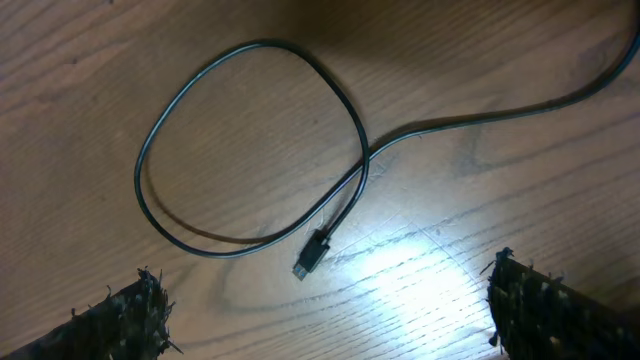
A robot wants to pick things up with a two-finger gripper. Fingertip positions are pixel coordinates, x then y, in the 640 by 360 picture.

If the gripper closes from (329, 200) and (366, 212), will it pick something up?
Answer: Yes

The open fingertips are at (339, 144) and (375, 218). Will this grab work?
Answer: Yes

